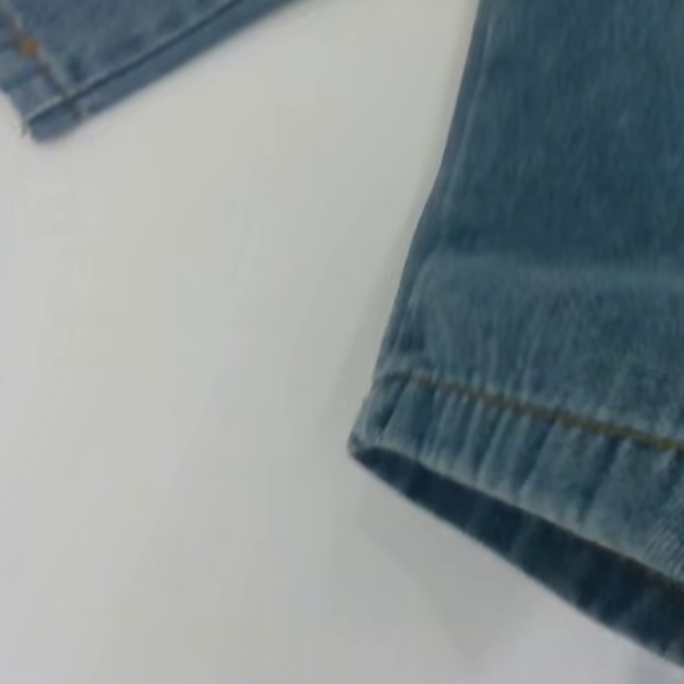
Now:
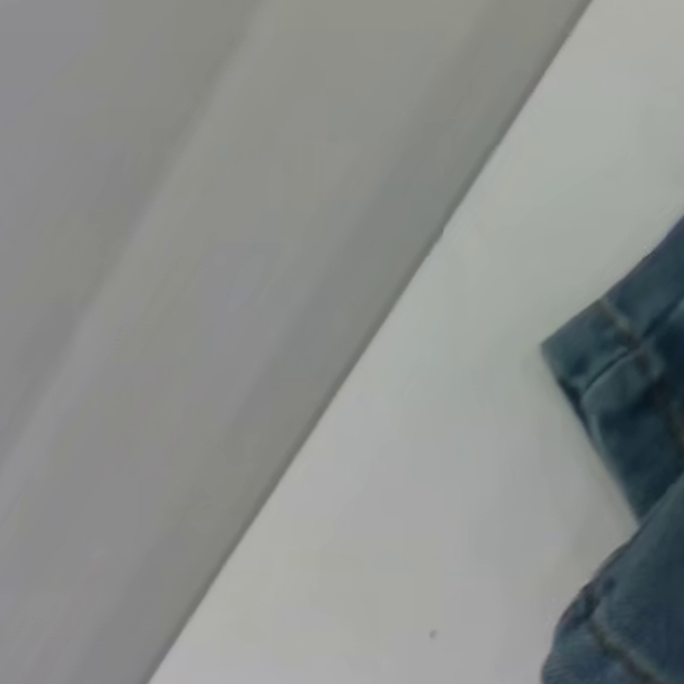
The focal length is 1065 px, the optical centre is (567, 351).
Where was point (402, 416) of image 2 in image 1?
out of view
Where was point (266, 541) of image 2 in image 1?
out of view
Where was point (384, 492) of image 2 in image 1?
out of view
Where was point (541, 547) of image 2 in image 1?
out of view
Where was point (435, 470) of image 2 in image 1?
out of view
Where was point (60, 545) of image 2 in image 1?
out of view
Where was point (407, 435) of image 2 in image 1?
out of view
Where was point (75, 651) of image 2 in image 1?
out of view
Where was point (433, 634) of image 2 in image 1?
out of view
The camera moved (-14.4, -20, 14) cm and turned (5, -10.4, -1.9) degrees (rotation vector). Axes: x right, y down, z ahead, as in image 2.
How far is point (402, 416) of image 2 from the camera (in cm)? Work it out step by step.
In image 1: out of view, so can't triangulate
Depth by eye ≈ 27.8 cm
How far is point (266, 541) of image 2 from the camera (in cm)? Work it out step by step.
In image 1: out of view, so can't triangulate
Depth by eye ≈ 29.1 cm
